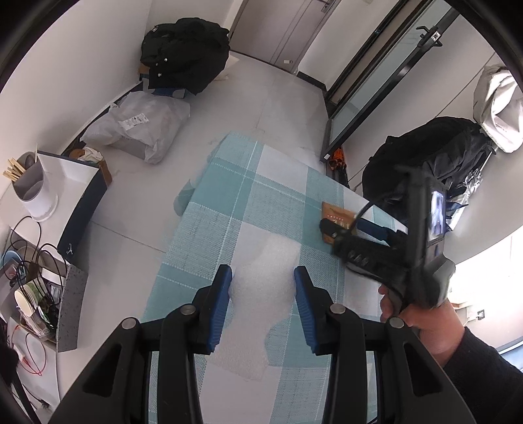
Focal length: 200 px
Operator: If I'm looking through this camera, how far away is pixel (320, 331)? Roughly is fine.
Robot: 7 centimeters
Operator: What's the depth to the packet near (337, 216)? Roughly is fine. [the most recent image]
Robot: 28 centimeters
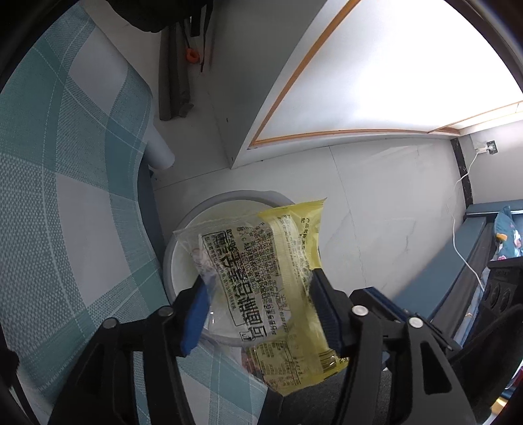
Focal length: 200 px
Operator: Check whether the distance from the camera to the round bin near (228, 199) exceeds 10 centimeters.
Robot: yes
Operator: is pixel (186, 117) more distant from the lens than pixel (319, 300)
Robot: yes
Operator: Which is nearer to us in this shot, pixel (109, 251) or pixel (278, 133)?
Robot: pixel (109, 251)
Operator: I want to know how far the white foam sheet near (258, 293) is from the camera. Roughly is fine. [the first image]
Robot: 19 centimeters
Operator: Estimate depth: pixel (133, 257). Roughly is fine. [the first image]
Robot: 52 centimeters
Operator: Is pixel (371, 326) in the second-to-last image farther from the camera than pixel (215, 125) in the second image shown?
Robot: no
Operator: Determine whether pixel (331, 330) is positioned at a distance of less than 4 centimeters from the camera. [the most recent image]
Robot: no
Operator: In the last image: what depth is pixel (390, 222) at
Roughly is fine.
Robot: 61 centimeters
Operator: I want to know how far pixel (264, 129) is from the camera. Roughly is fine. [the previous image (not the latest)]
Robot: 104 centimeters
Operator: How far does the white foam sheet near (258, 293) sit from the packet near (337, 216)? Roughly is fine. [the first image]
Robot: 16 centimeters
